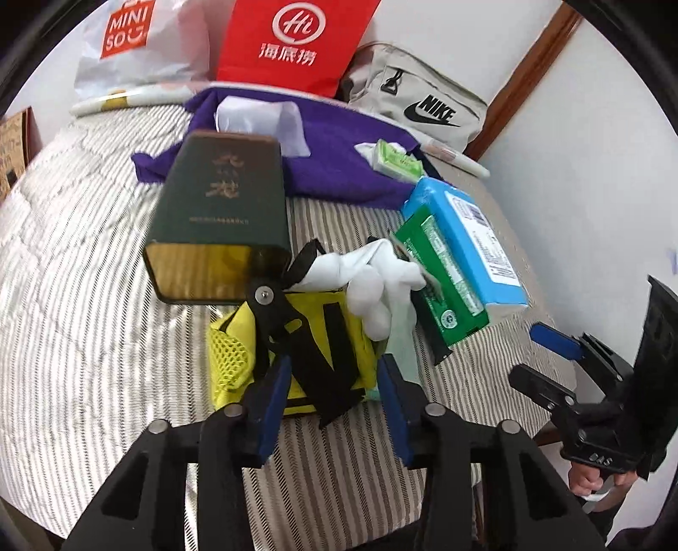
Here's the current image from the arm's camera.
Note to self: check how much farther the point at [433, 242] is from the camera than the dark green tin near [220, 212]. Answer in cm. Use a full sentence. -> With the dark green tin near [220, 212] set to zero depth, the point at [433, 242] sits at 10 cm.
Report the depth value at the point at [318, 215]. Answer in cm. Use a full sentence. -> Judging by eye, the point at [318, 215] is 24 cm from the camera.
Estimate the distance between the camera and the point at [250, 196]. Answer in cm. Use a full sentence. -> The depth of the point at [250, 196] is 13 cm.
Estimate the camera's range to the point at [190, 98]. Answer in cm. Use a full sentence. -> The camera is separated from the point at [190, 98] by 25 cm.
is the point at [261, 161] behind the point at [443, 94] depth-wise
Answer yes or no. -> no
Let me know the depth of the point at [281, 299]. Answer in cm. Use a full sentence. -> The z-distance from the camera to the point at [281, 299] is 14 cm.
